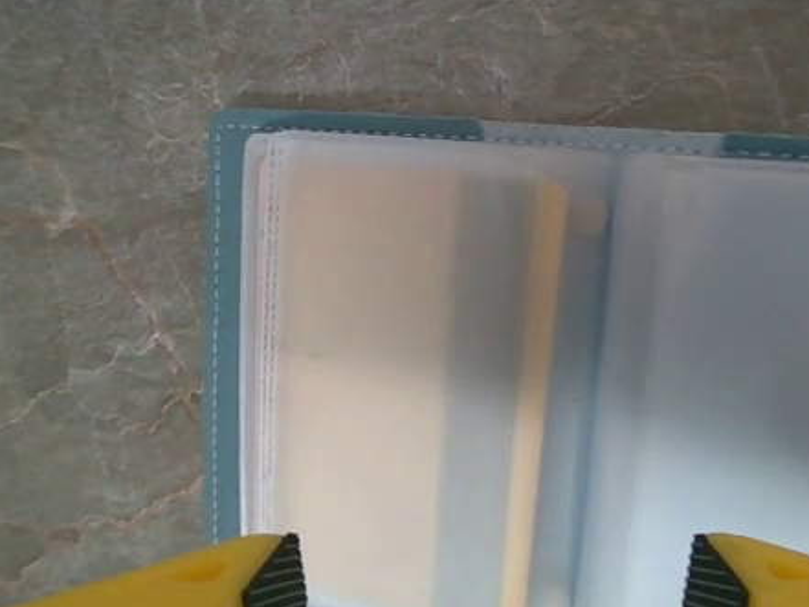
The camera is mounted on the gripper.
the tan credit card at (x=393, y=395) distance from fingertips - 47 mm.
